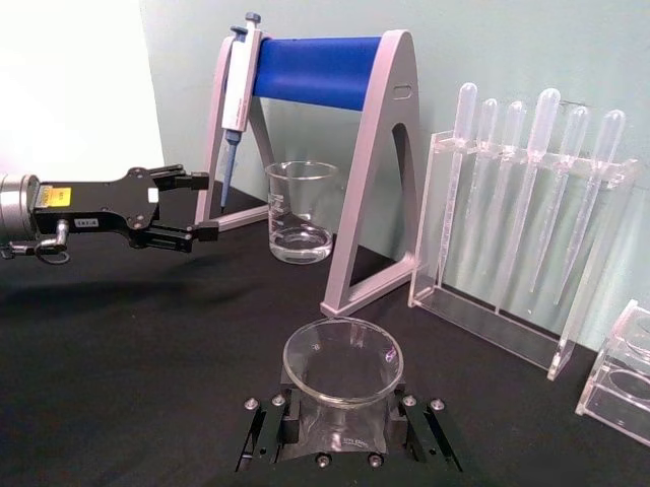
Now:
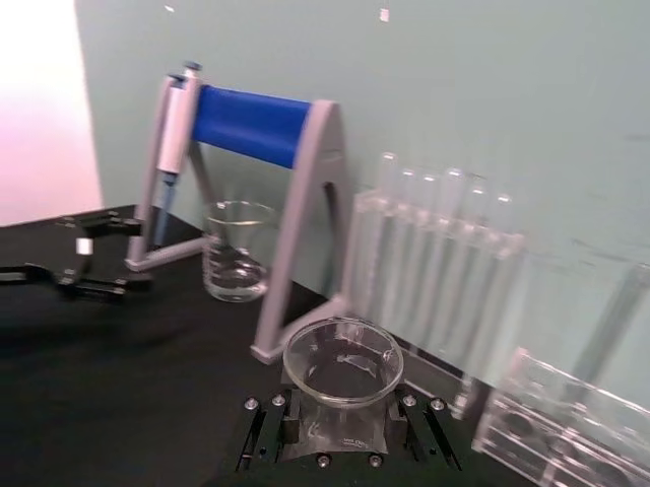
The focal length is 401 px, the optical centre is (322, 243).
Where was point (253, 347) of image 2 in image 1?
[323, 304]
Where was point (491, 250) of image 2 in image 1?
[593, 183]
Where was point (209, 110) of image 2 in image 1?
[271, 62]
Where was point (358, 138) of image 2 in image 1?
[429, 80]
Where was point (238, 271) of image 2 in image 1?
[302, 234]
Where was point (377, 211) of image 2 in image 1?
[454, 150]
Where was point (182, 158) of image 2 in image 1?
[245, 115]
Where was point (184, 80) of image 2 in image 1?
[244, 33]
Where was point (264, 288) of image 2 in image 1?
[329, 251]
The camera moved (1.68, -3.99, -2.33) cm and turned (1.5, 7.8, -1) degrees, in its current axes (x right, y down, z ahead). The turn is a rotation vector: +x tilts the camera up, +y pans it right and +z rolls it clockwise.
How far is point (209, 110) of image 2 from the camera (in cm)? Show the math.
In image 1: (271, 62)
Lens distortion: small
With the camera's turn undone = (271, 62) rotated by (-1.5, -7.8, 1) degrees = (218, 69)
Parallax in y = 69 - 110 = -41 px
Pixels from centre = 69 - 243 = -174 px
Depth = (focal length * move down - pixels from centre * move ahead) / parallax = (401 * (-3.99) - (-174) * (-2.33)) / (-41) = (-1599.99 - 405.42) / (-41) = -2005.41 / (-41) = 48.9 cm
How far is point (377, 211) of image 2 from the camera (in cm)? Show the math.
In image 1: (454, 150)
Lens distortion: small
With the camera's turn undone = (454, 150) rotated by (-1.5, -7.8, 1) degrees = (397, 166)
Parallax in y = 166 - 211 = -45 px
Pixels from centre = 166 - 243 = -77 px
Depth = (focal length * move down - pixels from centre * move ahead) / parallax = (401 * (-3.99) - (-77) * (-2.33)) / (-45) = (-1599.99 - 179.41) / (-45) = -1779.4 / (-45) = 39.5 cm
